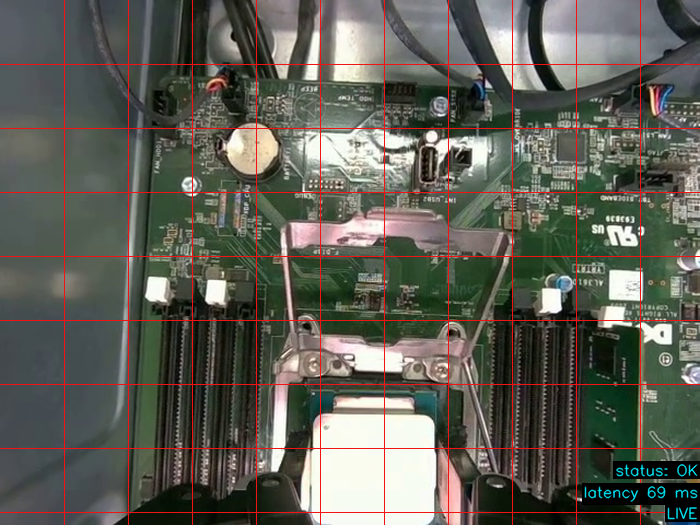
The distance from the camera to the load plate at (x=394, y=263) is 168 mm.
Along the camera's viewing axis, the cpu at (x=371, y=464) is 151 mm out.
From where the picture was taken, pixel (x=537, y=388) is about 162 mm away.
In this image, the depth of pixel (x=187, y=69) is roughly 187 mm.
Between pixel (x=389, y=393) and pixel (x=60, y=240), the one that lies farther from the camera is pixel (x=389, y=393).
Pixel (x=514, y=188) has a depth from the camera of 169 mm.
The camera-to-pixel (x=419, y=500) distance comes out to 151 mm.
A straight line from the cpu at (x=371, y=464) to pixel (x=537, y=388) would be 68 mm long.
